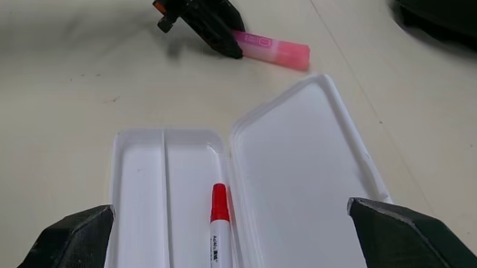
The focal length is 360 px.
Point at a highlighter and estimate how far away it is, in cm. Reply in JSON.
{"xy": [292, 55], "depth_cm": 36.8}
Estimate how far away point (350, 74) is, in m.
0.374
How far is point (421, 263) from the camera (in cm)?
7.0
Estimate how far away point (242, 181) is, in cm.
25.7
